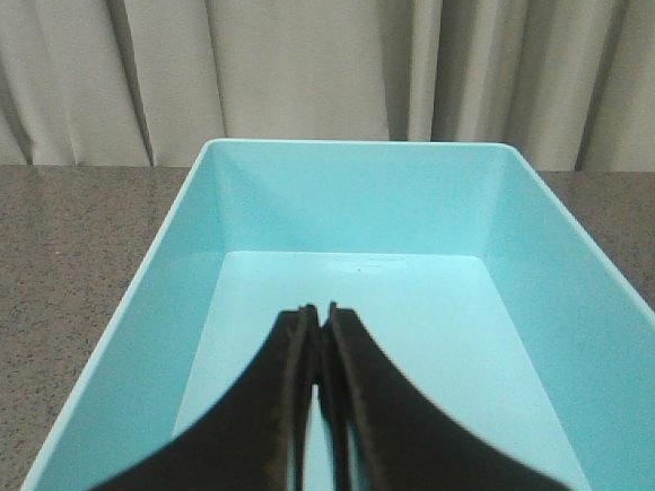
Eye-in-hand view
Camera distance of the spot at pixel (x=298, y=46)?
about 22 inches
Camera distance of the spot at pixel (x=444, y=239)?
about 18 inches
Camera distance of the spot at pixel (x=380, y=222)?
about 18 inches
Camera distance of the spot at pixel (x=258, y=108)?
about 24 inches
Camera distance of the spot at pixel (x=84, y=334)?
about 15 inches
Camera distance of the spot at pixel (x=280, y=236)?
about 18 inches
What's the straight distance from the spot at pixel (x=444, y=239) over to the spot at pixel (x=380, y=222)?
about 2 inches
